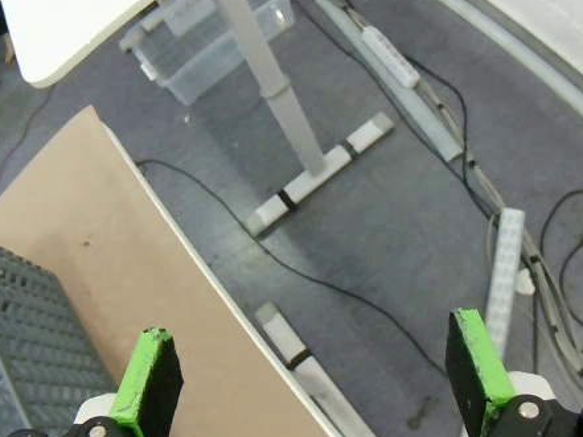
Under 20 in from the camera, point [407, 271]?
No.
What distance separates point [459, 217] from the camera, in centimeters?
122.4 cm.
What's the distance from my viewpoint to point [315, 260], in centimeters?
130.2 cm.
